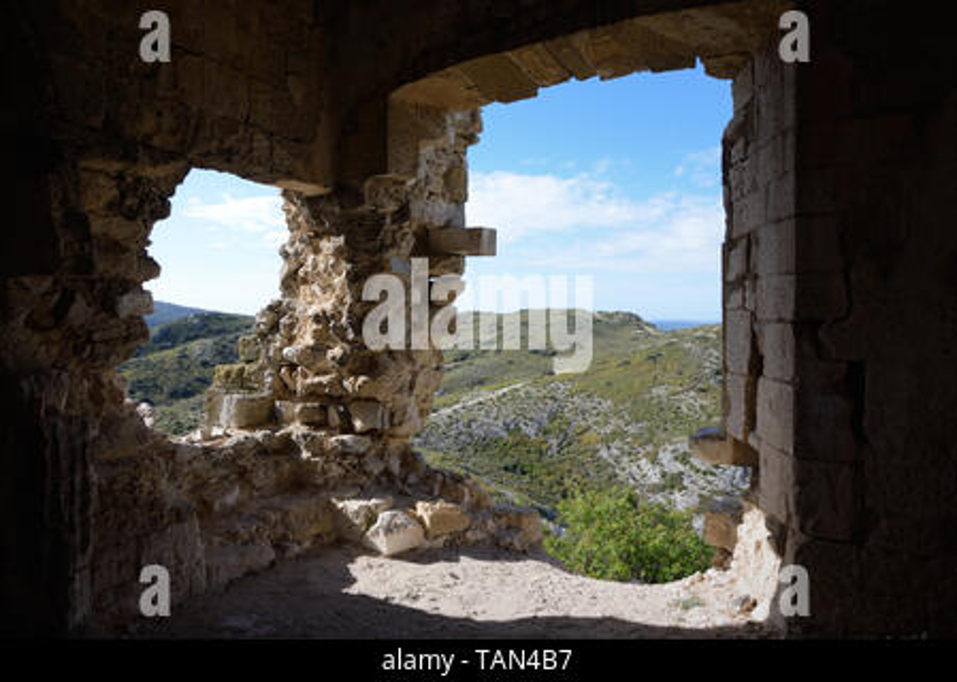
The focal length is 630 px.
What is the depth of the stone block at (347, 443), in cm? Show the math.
Endpoints: (328, 444), (372, 444)
Real size ≈ 38.1 cm
Size in the image = 372 - 328 = 44 px
Depth = focal length * real size / size in the image = 630 * 38.1 / 44 = 545.5 cm
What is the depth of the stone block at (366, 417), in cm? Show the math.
Endpoints: (350, 417), (388, 417)
Real size ≈ 32.7 cm
Size in the image = 388 - 350 = 38 px
Depth = focal length * real size / size in the image = 630 * 32.7 / 38 = 542.1 cm
